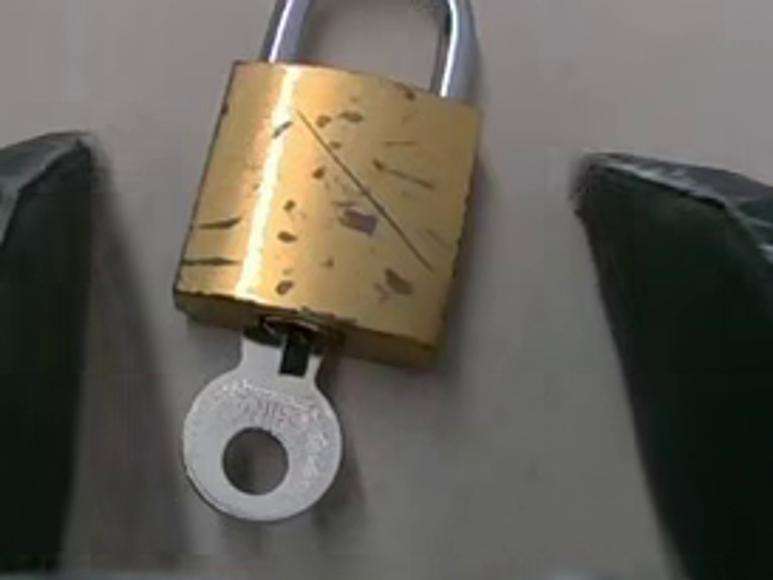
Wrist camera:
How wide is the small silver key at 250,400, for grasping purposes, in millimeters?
13 mm
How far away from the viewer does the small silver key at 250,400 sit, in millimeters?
95 mm
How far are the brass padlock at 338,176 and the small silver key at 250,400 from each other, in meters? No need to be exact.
0.02 m
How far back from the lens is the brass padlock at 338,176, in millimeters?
97 mm
